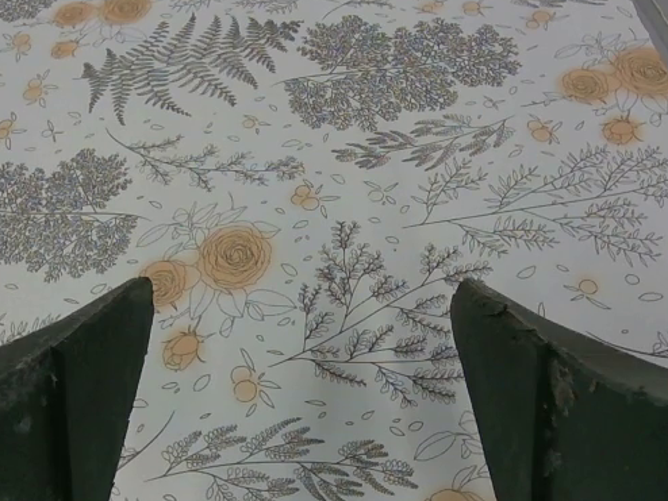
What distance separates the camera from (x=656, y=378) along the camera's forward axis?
0.272 feet

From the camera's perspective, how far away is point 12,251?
0.941ft

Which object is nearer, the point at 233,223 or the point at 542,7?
the point at 233,223

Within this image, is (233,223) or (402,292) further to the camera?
(233,223)

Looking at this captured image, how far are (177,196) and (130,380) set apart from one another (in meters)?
0.19

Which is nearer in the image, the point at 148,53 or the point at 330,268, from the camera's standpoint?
the point at 330,268

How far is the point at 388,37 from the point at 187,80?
140mm

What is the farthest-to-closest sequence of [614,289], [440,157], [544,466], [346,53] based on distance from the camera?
[346,53], [440,157], [614,289], [544,466]

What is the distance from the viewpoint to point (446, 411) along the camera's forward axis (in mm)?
241

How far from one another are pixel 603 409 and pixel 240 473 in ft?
0.61

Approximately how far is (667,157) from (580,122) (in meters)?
0.05

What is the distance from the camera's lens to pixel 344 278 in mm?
273

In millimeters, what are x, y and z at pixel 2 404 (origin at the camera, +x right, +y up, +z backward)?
(-48, -23, -75)

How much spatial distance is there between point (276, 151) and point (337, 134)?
3.8 cm

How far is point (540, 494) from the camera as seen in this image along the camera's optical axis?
0.10 meters

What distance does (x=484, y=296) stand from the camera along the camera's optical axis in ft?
0.42

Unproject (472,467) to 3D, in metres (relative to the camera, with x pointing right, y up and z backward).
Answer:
(0.058, -0.092, -0.230)

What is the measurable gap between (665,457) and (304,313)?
20.6cm

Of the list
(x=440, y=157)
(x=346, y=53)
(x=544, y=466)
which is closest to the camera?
(x=544, y=466)

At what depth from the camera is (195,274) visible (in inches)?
10.89

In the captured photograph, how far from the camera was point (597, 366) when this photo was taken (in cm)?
8.8

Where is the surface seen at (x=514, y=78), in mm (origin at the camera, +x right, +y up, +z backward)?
(114, 109, -336)

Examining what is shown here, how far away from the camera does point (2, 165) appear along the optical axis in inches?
12.45
